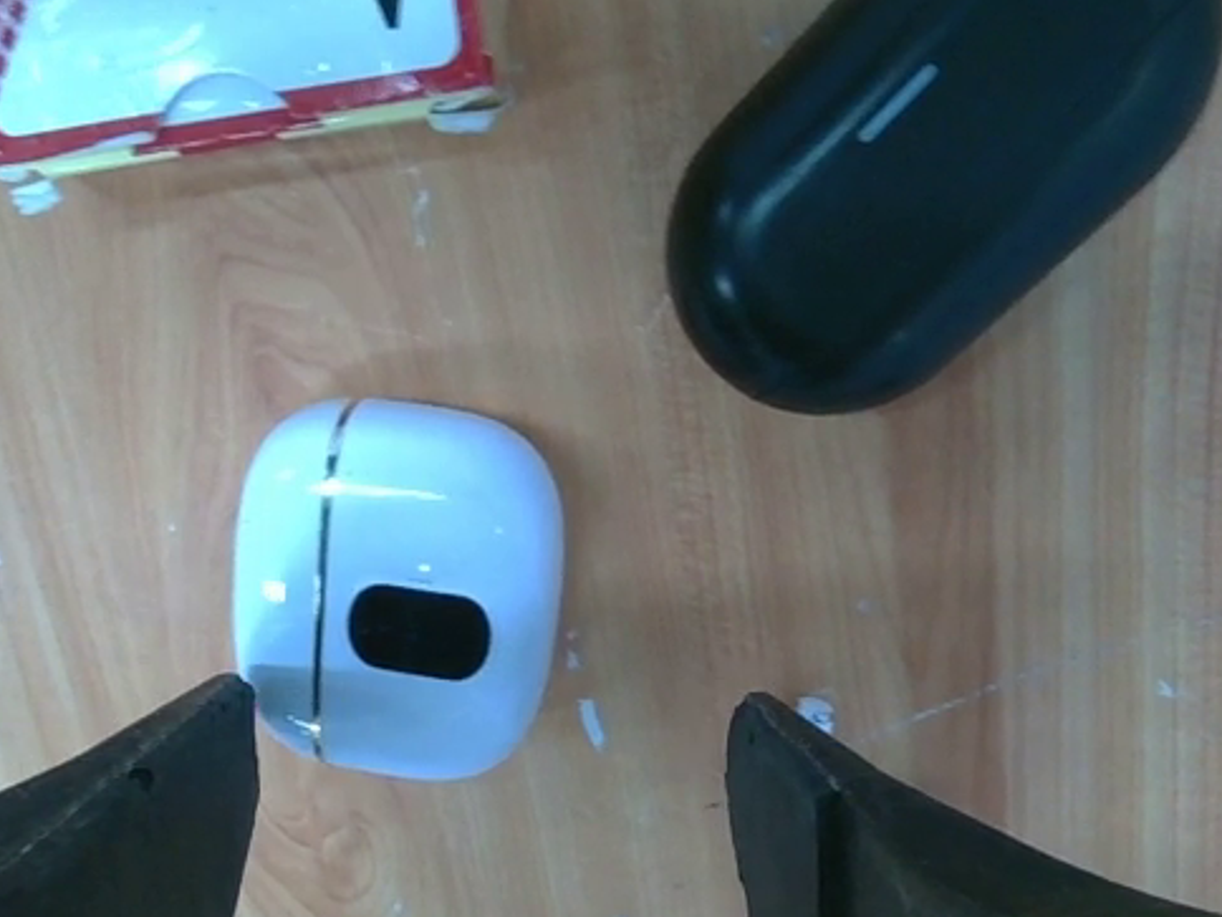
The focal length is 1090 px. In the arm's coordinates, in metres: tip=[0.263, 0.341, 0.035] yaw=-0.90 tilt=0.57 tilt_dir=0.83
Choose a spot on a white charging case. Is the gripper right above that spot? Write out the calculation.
White charging case: at (397, 587)
Spot straight below the gripper: (488, 705)
Gap right in the image ≈ -0.011 m
Gap up in the image ≈ 0.019 m
Image right, in the arm's axes = (cos(yaw), sin(yaw)) = (cos(-0.90), sin(-0.90)) = (0.622, -0.783)
Image up, in the arm's axes = (-sin(yaw), cos(yaw)) = (0.783, 0.622)
Move = gap right · image right + gap up · image up = -0.011 · (0.622, -0.783) + 0.019 · (0.783, 0.622) = (0.008, 0.020) m
Goal = tip + move = (0.263, 0.341) + (0.008, 0.020) = (0.271, 0.361) m
Distance to move = √(0.008² + 0.020²) = 0.022 m
Lined up (within 0.02 m)? 0.022 ≥ 0.02, so no
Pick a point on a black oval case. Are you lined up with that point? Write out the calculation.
Black oval case: at (978, 102)
Spot straight below the gripper: (488, 705)
Gap right in the image ≈ 0.055 m
Gap up in the image ≈ 0.075 m
Image right, in the arm's axes = (cos(yaw), sin(yaw)) = (cos(-0.90), sin(-0.90)) = (0.622, -0.783)
Image up, in the arm's axes = (-sin(yaw), cos(yaw)) = (0.783, 0.622)
Move = gap right · image right + gap up · image up = 0.055 · (0.622, -0.783) + 0.075 · (0.783, 0.622) = (0.093, 0.004) m
Goal = tip + move = (0.263, 0.341) + (0.093, 0.004) = (0.356, 0.345) m
Distance to move = √(0.093² + 0.004²) = 0.093 m
Lined up (within 0.02 m)? 0.093 ≥ 0.02, so no
